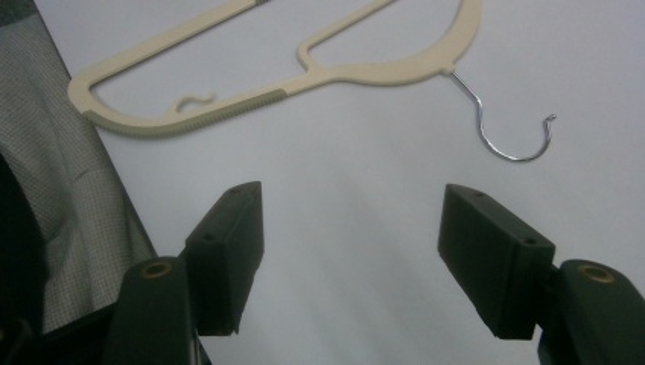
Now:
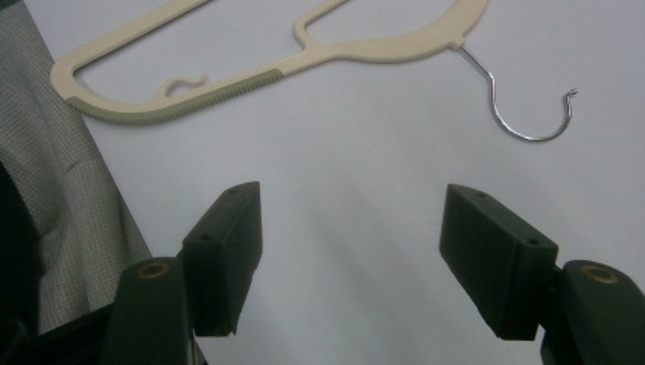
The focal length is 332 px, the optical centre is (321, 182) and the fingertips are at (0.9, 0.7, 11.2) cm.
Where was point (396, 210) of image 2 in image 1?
[391, 219]
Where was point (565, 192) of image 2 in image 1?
[545, 208]
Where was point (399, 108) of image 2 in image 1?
[394, 128]
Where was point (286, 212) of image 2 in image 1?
[287, 219]
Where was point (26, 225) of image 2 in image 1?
[32, 231]
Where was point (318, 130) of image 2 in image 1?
[319, 146]
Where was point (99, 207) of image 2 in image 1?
[107, 215]
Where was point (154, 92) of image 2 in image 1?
[165, 107]
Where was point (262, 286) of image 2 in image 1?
[263, 288]
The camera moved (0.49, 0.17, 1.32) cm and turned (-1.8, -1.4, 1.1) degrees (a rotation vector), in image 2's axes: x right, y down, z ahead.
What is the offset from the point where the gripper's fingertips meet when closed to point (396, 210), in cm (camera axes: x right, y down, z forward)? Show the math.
Same point in image 1: (391, 219)
Lens distortion: small
Without the rotation = (391, 219) rotated by (1.8, 1.4, -1.1) degrees = (400, 207)
Disparity in x = 400 - 396 = 4 px, too small to triangulate
Depth ≈ 17.6 cm
Right of the camera = (x - centre x) * depth / focal length = (396 - 321) * 17.6 / 332 = 4.0 cm
Down from the camera = (y - centre y) * depth / focal length = (210 - 182) * 17.6 / 332 = 1.5 cm
Offset = (right, down, depth) - fingertips = (4.0, 1.5, 17.6) - (0.9, 0.7, 11.2) = (3.1, 0.8, 6.4) cm
Between the fingers? no
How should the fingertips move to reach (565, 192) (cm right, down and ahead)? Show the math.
Same point in image 1: (545, 208)
Lens distortion: small
Without the rotation = (545, 208) rotated by (1.8, 1.4, -1.1) degrees = (557, 193)
Disparity in x = 557 - 565 = -8 px, too small to triangulate
Depth ≈ 18.2 cm
Right of the camera = (x - centre x) * depth / focal length = (565 - 321) * 18.2 / 332 = 13.4 cm
Down from the camera = (y - centre y) * depth / focal length = (192 - 182) * 18.2 / 332 = 0.5 cm
Offset = (right, down, depth) - fingertips = (13.4, 0.5, 18.2) - (0.9, 0.7, 11.2) = (12.5, -0.2, 7.0) cm
Between the fingers? no
